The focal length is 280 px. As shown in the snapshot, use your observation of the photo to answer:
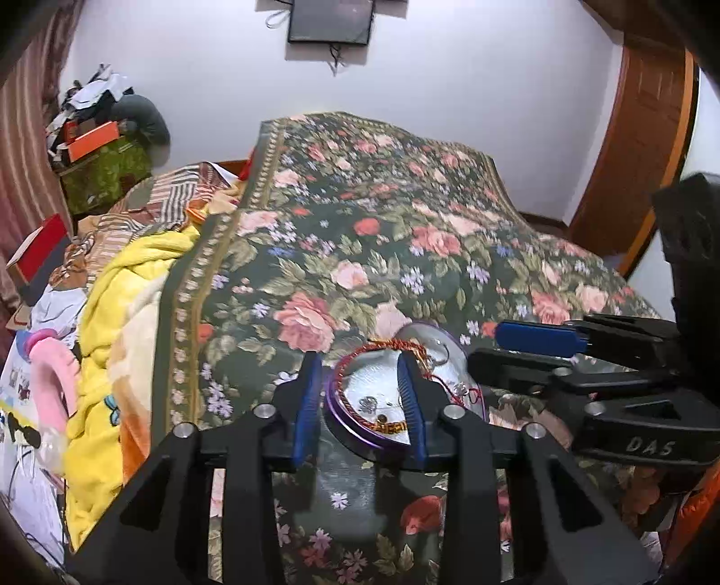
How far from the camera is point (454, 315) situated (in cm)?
24.4

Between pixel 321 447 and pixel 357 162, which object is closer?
pixel 321 447

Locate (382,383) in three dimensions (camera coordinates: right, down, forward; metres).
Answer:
(0.013, 0.057, 0.163)

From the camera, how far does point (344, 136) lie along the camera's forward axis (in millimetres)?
674

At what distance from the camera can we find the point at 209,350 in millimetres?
188

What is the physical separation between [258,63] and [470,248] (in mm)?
1458

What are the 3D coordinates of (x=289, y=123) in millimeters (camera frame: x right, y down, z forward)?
(-182, -423, 595)

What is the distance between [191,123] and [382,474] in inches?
67.98

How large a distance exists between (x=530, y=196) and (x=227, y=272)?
7.186ft

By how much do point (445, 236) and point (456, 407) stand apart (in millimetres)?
256

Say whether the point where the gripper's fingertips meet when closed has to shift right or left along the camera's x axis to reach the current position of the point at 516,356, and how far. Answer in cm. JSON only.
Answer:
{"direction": "right", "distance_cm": 7.1}

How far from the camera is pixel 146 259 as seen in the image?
1.003ft

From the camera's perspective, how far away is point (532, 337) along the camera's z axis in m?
0.14

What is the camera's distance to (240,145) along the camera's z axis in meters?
1.30

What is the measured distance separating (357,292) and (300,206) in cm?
16.1

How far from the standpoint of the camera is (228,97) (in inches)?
42.44

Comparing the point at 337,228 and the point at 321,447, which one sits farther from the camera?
the point at 337,228

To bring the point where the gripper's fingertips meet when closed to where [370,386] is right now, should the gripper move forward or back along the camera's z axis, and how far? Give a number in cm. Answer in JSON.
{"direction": "forward", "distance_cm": 3.0}

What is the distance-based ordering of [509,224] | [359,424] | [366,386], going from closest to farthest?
[359,424] → [366,386] → [509,224]

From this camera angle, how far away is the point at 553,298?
269mm

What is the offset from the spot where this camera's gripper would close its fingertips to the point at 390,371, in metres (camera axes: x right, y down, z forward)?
(0.019, 0.016, 0.039)

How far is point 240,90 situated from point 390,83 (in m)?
0.80

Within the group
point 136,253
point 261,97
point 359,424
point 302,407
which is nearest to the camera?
point 302,407

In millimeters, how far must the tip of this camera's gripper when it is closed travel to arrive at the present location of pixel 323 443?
65

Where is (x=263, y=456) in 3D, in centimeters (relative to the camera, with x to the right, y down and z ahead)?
(-2.6, 4.5, 6.2)

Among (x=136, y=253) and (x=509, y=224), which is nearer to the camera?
(x=136, y=253)

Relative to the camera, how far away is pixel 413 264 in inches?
10.51
